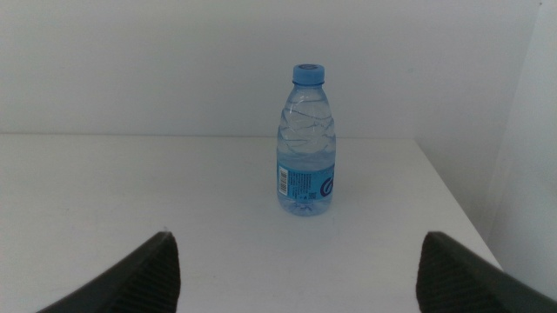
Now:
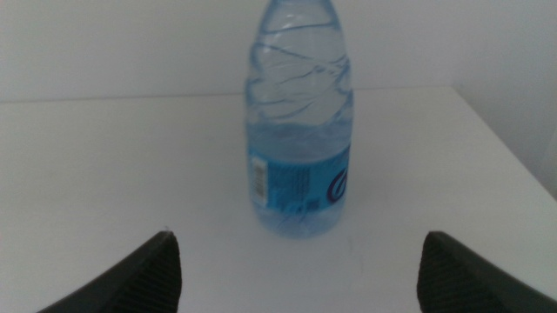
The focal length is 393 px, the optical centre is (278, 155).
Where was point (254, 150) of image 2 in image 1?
[280, 164]
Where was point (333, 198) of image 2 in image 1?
[324, 193]
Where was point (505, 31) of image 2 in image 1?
[447, 102]
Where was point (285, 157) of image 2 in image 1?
[297, 168]
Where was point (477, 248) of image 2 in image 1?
[405, 226]
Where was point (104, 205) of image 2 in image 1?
[189, 197]
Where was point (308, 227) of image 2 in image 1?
[309, 210]
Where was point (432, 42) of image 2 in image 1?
[398, 107]
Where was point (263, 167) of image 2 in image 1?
[285, 173]
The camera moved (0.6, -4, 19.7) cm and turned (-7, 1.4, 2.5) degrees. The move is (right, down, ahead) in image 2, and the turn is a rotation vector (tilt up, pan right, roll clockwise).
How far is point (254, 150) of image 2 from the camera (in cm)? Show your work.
Same point in image 1: (280, 164)
Lens distortion: small
With the camera's turn undone = (280, 164) rotated by (7, -1.4, -2.5) degrees = (270, 116)
Shift in y = 116 − 150 = -34 px
Pixels from centre = 116 − 155 = -39 px
Depth = (focal length × move down − pixels from centre × move ahead) / shift = (393 × (-4) − (-39) × 19.7) / (-34) = (-1572 − (-768.3)) / (-34) = -803.7 / (-34) = 23.6 cm
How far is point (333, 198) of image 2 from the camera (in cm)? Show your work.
Same point in image 1: (324, 193)
Lens distortion: small
With the camera's turn undone = (324, 193) rotated by (7, -1.4, -2.5) degrees = (315, 143)
Shift in y = 143 − 198 = -55 px
Pixels from centre = 143 − 155 = -12 px
Depth = (focal length × move down − pixels from centre × move ahead) / shift = (393 × (-4) − (-12) × 19.7) / (-55) = (-1572 − (-236.4)) / (-55) = -1335.6 / (-55) = 24.3 cm
